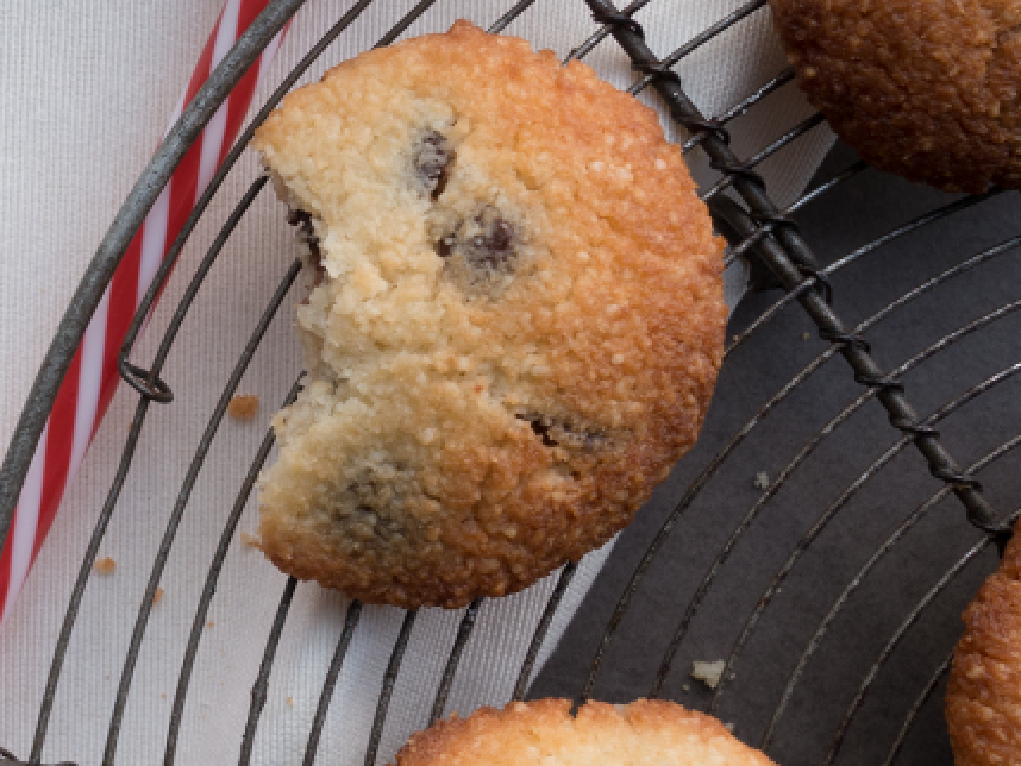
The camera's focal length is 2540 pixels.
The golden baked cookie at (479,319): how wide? approx. 5.9 cm
